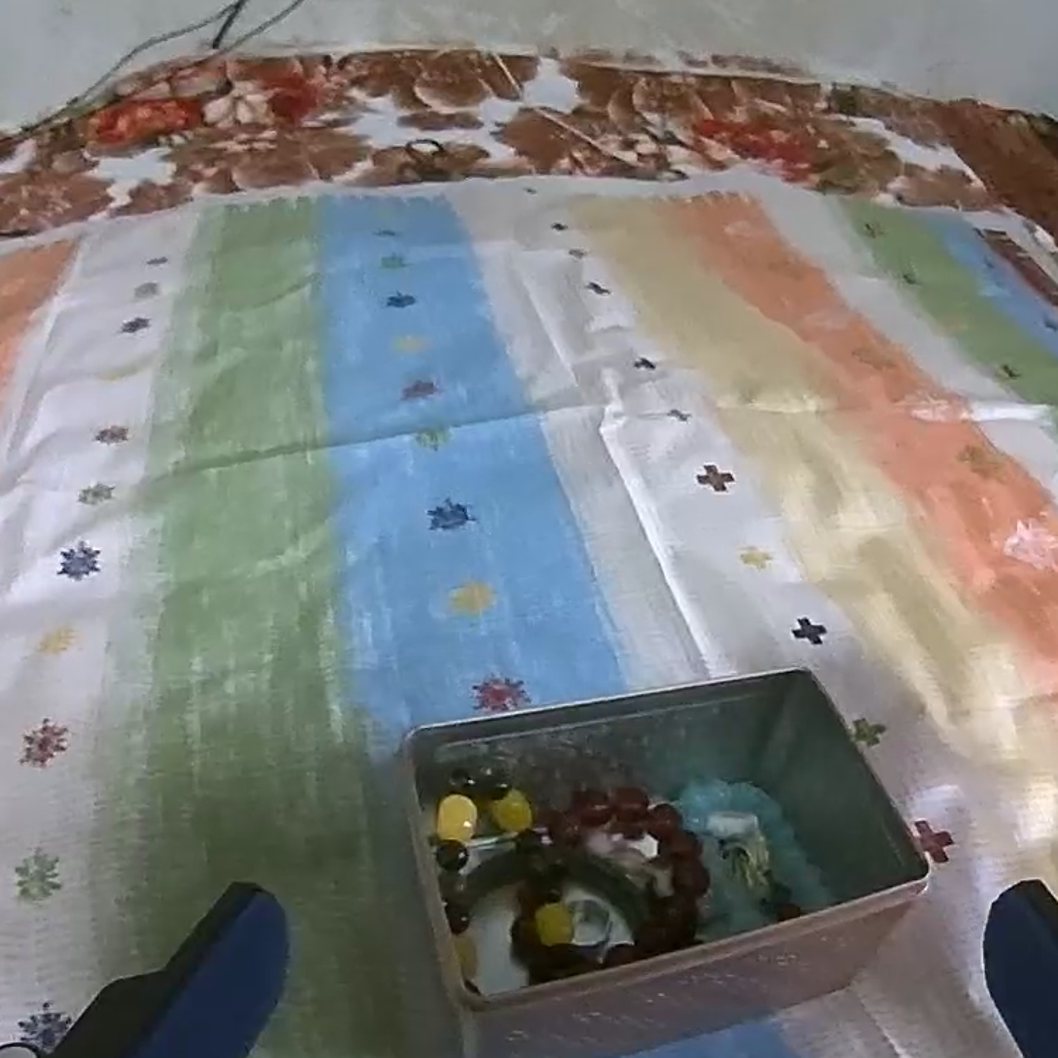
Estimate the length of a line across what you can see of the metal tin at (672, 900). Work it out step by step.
Actual span ≈ 10.9 cm
Endpoints: (638, 695), (695, 1033)
Apparent span = √((695 - 638)² + (1033 - 695)²) = 343 px
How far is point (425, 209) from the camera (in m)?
0.669
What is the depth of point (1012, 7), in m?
0.934
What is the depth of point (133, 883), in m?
0.259
